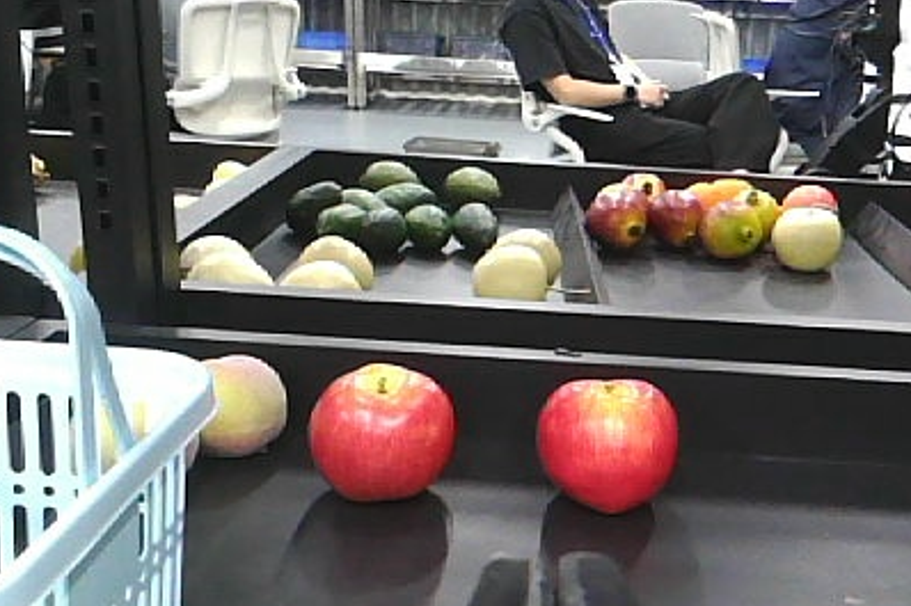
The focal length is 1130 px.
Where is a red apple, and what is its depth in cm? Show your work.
Position in the image: (607, 428)
Edge pixels: (539, 447), (676, 447)
Apparent size = 676 − 539 = 137 px
Physical size ≈ 9.4 cm
Distance from the camera = focal length × physical size / apparent size = 1130 × 9.4 / 137 = 77.5 cm
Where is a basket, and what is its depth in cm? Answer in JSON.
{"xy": [1, 543], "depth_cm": 62.6}
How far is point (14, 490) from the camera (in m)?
0.620
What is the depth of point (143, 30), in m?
0.870
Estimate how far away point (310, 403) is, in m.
0.879
